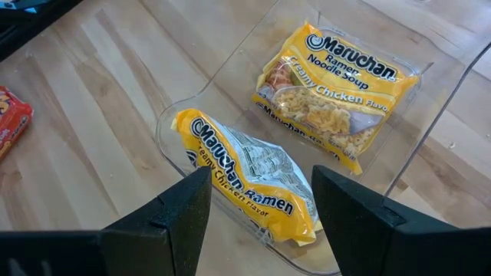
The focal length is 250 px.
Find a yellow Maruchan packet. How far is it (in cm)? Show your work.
Location: (258, 177)
Edge pixels: (184, 110), (314, 226)
Size in the image = sqrt((314 - 184)^2 + (226 - 110)^2) = 174 px
True size: about 12.1 cm
Depth = focal length * true size / size in the image = 250 * 12.1 / 174 = 17.4 cm
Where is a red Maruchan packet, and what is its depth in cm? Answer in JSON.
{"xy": [16, 110], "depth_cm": 32.5}
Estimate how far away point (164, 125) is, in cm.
31.7
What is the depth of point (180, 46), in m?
0.35
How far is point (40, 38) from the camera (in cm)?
40.5
